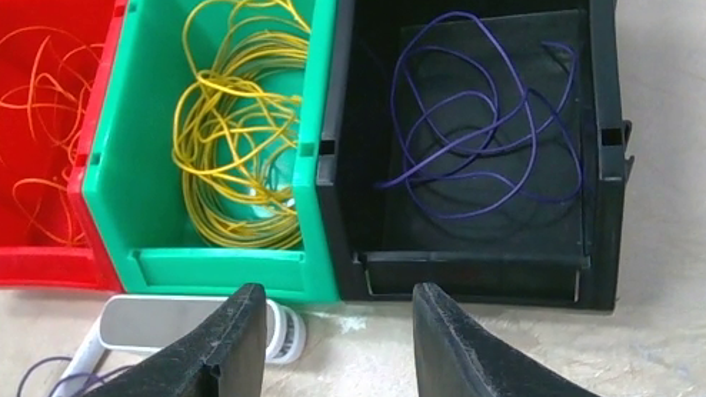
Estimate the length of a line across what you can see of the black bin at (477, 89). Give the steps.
Actual span: about 11.8 cm
Edges: (330, 83), (618, 96)
Span in pixels = sqrt((618 - 330)^2 + (96 - 83)^2) = 288 px
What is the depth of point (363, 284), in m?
0.284
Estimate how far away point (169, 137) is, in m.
0.348
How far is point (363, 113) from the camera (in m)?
0.291
